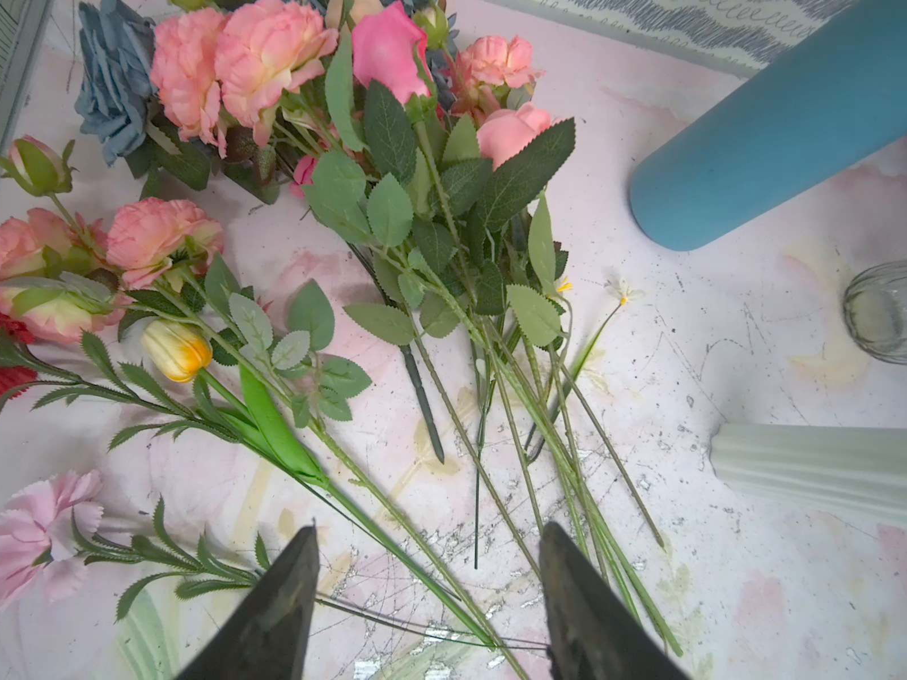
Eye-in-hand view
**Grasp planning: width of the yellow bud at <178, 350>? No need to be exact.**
That'd be about 4 centimetres.

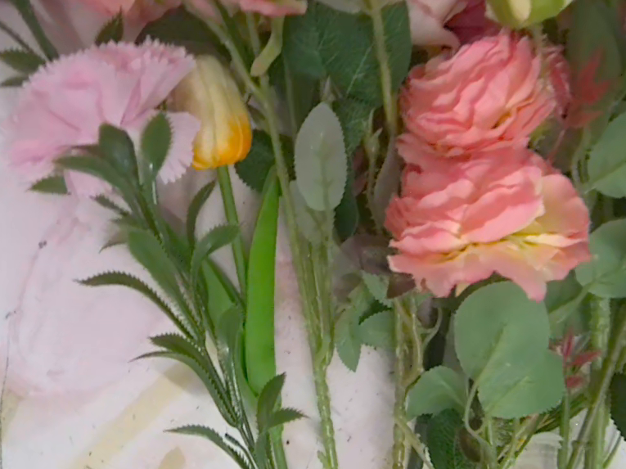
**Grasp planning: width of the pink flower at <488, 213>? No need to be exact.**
That'd be about 4 centimetres.

